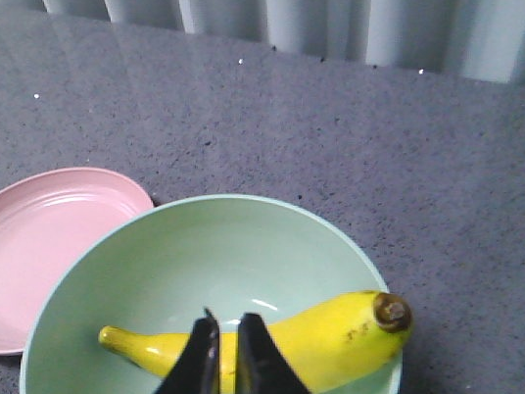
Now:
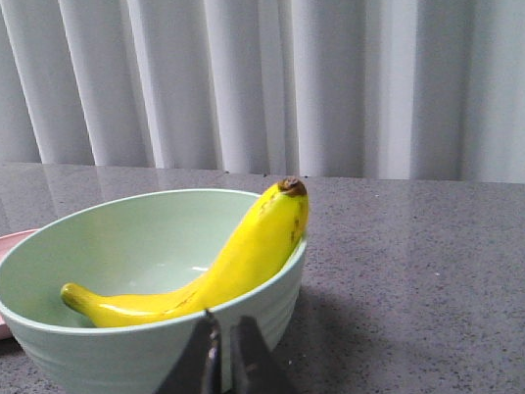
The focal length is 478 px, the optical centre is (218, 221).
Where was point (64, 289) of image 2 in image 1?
[102, 335]
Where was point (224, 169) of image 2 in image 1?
[270, 41]
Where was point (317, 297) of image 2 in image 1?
hidden
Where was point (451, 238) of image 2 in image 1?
out of view
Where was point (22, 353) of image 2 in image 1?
hidden
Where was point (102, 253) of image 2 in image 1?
[138, 269]
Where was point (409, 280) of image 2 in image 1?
[497, 288]
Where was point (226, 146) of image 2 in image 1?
[274, 17]
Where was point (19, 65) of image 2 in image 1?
out of view
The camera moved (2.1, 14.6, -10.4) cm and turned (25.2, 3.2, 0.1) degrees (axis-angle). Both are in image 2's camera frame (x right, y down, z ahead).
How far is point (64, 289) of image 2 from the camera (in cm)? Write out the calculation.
Match in image 1: (102, 335)
Lens distortion: small
Without the rotation = (102, 335) rotated by (-25.2, -3.2, -0.1) degrees = (41, 608)
Parallax in y = 608 - 289 = 319 px
Pixels from centre = 608 - 221 = 387 px
Depth = (focal length · move down - pixels from centre · move ahead) / parallax = (478 · 14.6 - 387 · (-10.4)) / 319 = (6978.8 - (-4024.8)) / 319 = 11003.6 / 319 = 34.5 cm
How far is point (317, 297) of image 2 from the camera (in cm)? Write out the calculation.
Match in image 1: hidden, so can't triangulate
Depth ≈ 40.5 cm
